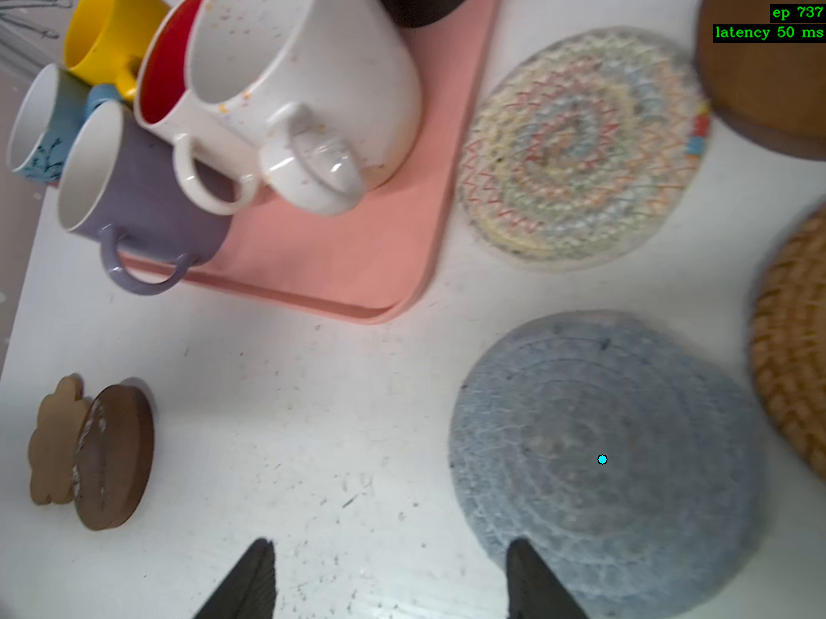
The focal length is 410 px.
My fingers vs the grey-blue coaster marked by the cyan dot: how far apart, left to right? Right: 83 mm.
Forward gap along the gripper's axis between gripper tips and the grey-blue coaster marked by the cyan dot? 55 mm.
